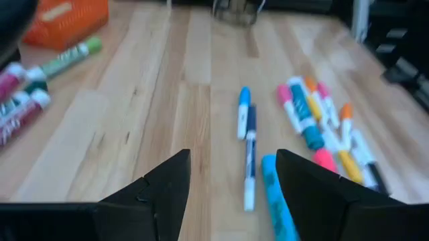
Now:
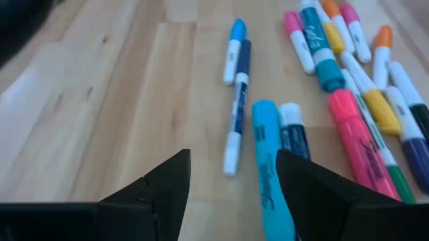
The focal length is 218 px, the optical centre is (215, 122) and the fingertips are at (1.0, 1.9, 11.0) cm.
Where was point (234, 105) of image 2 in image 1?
[248, 156]
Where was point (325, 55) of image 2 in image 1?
[310, 123]
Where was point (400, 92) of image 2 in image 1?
[360, 152]
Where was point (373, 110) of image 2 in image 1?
[344, 165]
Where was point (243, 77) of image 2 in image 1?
[253, 135]
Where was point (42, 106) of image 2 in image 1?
[87, 146]
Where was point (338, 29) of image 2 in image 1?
[317, 102]
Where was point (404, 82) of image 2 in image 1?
[362, 145]
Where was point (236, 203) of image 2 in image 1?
[255, 233]
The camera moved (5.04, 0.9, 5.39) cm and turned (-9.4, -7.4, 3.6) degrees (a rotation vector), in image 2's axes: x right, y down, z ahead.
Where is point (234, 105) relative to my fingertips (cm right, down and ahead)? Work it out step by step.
Match in image 1: (248, 156)
Lens distortion: small
Corrected for the turn = (248, 156) rotated by (9.4, 7.4, -3.6) degrees = (278, 117)
Disparity in x = 278 − 234 = 44 px
Pixels from centre = 278 − 215 = 63 px
Depth = (focal length × move right − pixels from centre × move ahead) / disparity = (218 × 5.04 − 63 × 5.39) / 44 = (1098.72 − 339.57) / 44 = 759.15 / 44 = 17.3 cm
Right of the camera = (x − centre x) × depth / focal length = (234 − 215) × 17.3 / 218 = 1.5 cm
Down from the camera = (y − centre y) × depth / focal length = (105 − 122) × 17.3 / 218 = -1.3 cm
Offset = (right, down, depth) − fingertips = (1.5, -1.3, 17.3) − (1.0, 1.9, 11.0) = (0.5, -3.2, 6.3) cm
Is that point where the fingertips would close? no
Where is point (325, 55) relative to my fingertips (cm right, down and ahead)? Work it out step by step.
Match in image 1: (310, 123)
Lens distortion: small
Corrected for the turn = (310, 123) rotated by (9.4, 7.4, -3.6) degrees = (346, 78)
Disparity in y = 78 − 55 = 23 px
Pixels from centre = 78 − 122 = -44 px
Depth = (focal length × move down − pixels from centre × move ahead) / disparity = (218 × 0.9 − (-44) × 5.39) / 23 = (196.2 − (-237.16)) / 23 = 433.36 / 23 = 18.8 cm
Right of the camera = (x − centre x) × depth / focal length = (325 − 215) × 18.8 / 218 = 9.5 cm
Down from the camera = (y − centre y) × depth / focal length = (55 − 122) × 18.8 / 218 = -5.8 cm
Offset = (right, down, depth) − fingertips = (9.5, -5.8, 18.8) − (1.0, 1.9, 11.0) = (8.5, -7.7, 7.8) cm
Is that point where the fingertips would close? no
